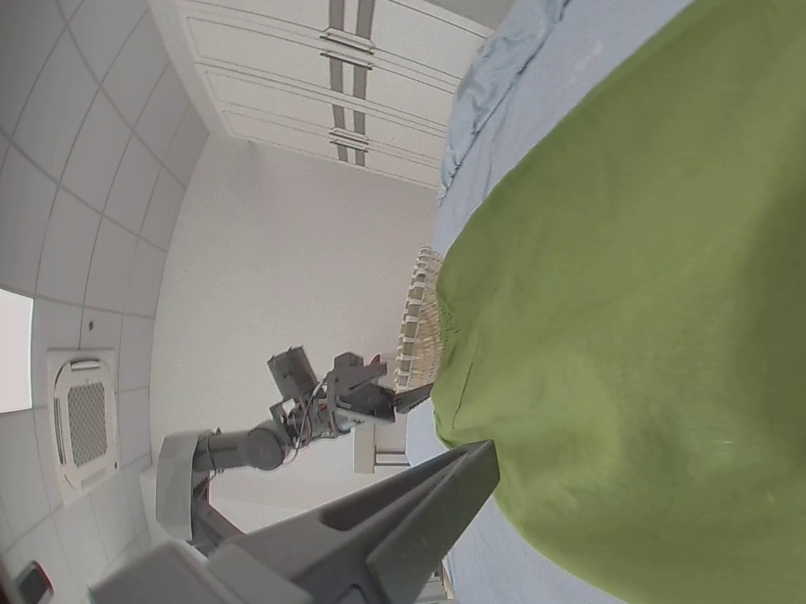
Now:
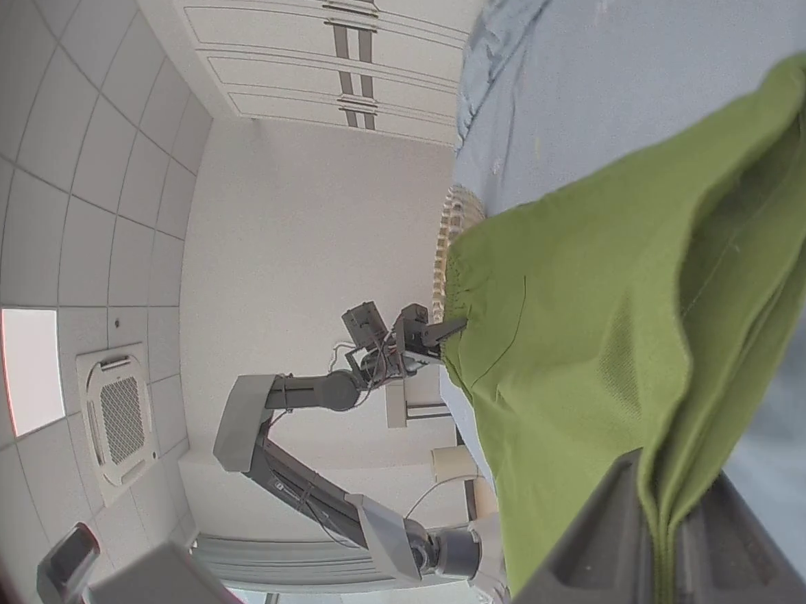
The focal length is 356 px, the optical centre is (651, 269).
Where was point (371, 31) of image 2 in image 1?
[366, 67]
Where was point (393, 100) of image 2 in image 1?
[385, 139]
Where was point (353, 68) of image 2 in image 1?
[347, 103]
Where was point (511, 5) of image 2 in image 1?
[498, 56]
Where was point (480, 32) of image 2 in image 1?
[468, 81]
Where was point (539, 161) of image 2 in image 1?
hidden
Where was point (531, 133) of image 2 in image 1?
hidden
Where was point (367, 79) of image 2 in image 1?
[359, 115]
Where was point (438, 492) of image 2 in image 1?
hidden
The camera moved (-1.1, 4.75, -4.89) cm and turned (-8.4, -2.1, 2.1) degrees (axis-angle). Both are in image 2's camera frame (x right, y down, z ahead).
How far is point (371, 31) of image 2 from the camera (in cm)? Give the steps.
Same point in image 1: (366, 67)
Lens distortion: too large to triangulate
Depth by eye ≈ 109.1 cm
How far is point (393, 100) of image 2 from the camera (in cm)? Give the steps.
Same point in image 1: (385, 139)
Lens distortion: too large to triangulate
Depth by eye ≈ 164.3 cm
